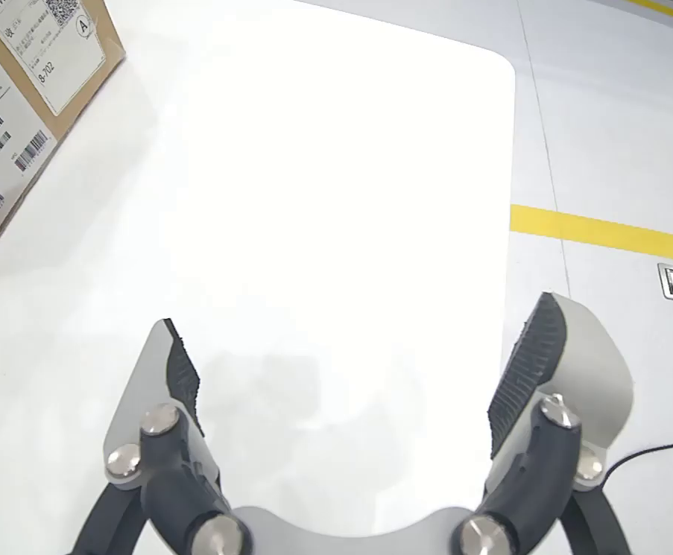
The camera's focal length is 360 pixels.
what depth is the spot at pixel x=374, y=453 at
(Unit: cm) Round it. 21
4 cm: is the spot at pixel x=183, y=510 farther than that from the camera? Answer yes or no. Yes
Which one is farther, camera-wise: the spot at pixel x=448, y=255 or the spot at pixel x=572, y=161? spot at pixel x=572, y=161
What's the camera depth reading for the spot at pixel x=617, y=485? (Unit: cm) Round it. 67
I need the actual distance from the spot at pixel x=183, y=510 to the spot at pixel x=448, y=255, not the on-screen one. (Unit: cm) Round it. 23
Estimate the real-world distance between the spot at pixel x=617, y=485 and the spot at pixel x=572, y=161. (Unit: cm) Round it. 96
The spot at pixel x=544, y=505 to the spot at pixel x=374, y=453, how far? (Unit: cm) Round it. 16
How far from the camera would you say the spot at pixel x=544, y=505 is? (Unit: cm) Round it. 6
